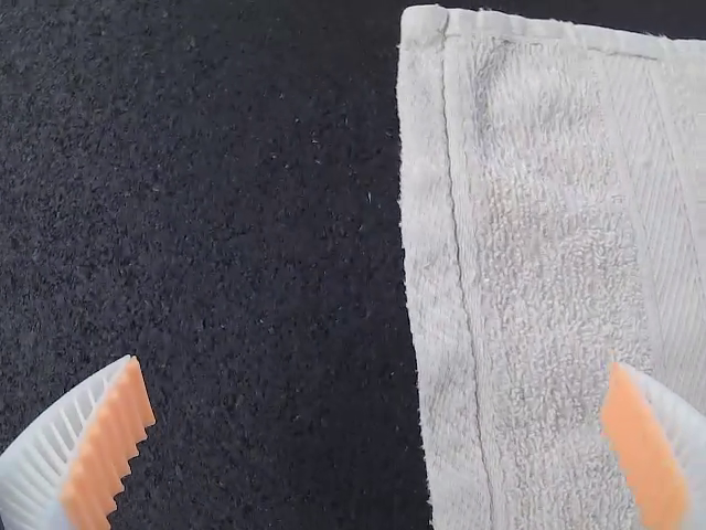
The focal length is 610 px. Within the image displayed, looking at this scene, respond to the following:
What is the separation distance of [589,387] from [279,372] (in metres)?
0.079

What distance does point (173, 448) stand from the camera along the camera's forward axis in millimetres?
141

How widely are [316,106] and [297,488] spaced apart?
4.03 inches

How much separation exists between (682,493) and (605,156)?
108 mm

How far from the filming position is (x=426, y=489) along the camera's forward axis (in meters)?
0.141

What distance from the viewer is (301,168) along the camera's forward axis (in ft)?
0.525

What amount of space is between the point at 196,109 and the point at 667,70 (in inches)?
6.00

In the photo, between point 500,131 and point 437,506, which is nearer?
point 437,506

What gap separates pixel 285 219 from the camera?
0.513 feet

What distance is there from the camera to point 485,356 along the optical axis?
14.9 centimetres

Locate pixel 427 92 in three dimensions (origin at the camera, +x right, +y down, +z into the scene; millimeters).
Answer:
(13, -52, 166)

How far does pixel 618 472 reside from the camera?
0.465 feet

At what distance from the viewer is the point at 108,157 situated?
0.159m

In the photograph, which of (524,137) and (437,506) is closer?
(437,506)

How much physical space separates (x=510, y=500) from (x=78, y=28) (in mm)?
202

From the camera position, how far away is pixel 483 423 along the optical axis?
145 millimetres

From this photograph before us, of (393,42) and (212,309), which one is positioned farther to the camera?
(393,42)

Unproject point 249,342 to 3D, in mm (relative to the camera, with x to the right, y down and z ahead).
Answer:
(-32, 17, 148)

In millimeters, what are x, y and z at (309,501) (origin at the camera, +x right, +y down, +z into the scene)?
(-17, 55, 139)

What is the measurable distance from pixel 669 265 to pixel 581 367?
0.041 metres

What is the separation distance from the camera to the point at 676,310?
15.3 centimetres
